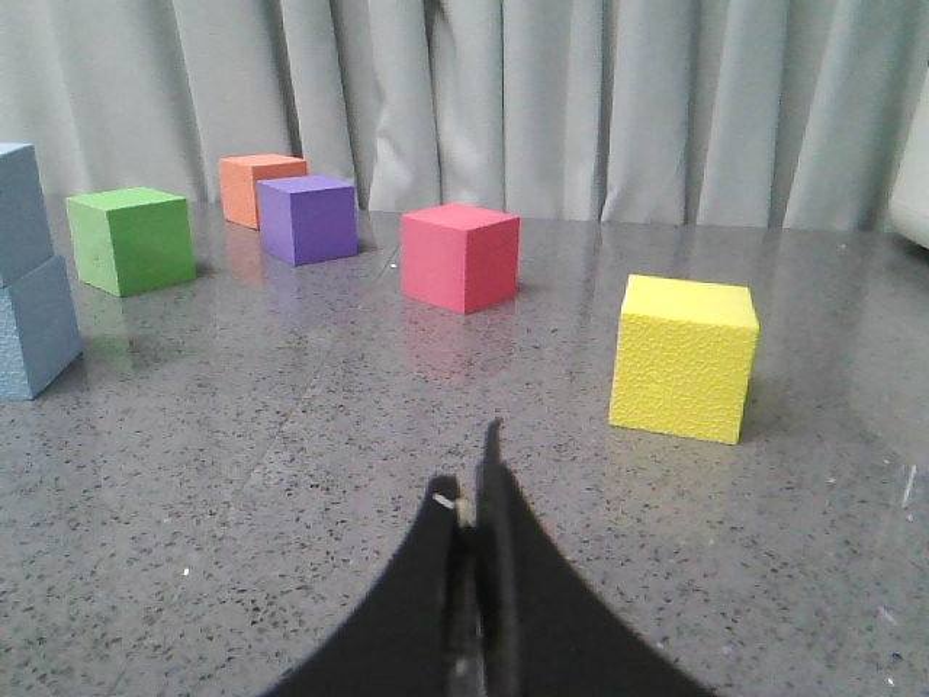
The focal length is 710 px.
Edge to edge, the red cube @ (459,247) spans 8.3 cm.
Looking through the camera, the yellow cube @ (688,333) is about 32.4 cm away.
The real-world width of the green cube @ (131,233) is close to 8.1 cm.
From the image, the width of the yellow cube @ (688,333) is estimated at 5.9 cm.
